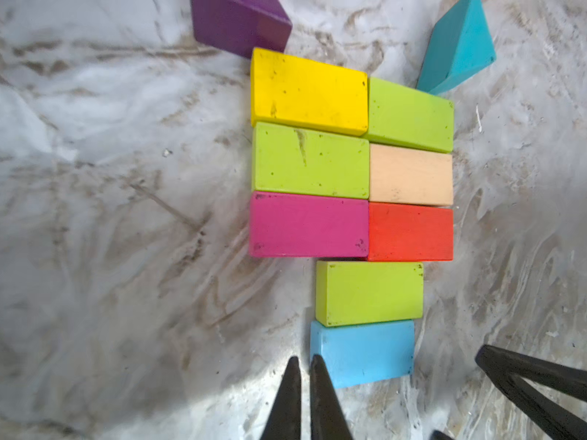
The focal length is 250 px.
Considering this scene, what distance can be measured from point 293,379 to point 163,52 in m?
0.140

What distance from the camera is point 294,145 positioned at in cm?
11.8

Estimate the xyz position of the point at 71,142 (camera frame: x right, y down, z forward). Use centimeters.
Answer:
(-9.1, -3.0, 10.8)

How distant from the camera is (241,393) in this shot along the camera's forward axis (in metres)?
0.120

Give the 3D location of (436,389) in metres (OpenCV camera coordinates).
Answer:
(0.093, 0.103, 0.153)

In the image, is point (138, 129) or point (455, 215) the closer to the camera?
point (138, 129)

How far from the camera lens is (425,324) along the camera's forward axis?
6.01 inches

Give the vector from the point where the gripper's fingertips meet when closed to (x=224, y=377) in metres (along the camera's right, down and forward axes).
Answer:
(-0.038, 0.018, 0.025)

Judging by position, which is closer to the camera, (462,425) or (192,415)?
(192,415)

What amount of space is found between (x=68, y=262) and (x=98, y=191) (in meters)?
0.029

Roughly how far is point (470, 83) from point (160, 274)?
0.226 meters

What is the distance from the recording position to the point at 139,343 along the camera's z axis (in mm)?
110

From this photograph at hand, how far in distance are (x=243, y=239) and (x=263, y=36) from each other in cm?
8.7

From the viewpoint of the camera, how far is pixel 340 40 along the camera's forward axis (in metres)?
0.145

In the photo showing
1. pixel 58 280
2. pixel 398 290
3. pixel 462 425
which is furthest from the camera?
pixel 462 425

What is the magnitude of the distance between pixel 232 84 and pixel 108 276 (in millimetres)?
99

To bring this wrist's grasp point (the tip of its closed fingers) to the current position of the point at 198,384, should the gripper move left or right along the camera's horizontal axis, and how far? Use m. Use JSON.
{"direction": "left", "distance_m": 0.049}

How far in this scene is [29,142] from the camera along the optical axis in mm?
104

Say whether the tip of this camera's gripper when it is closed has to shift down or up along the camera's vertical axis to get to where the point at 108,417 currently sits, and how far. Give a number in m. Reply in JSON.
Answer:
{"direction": "down", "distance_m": 0.024}

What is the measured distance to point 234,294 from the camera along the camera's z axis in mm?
122

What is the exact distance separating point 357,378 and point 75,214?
146 mm

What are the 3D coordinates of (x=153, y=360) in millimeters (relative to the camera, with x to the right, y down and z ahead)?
(-61, 58, 111)

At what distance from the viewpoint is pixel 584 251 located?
0.202 meters

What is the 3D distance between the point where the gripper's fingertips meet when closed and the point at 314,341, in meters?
0.032

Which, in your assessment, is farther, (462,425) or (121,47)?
(462,425)

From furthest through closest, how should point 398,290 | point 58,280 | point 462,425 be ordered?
point 462,425, point 398,290, point 58,280

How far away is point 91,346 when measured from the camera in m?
0.105
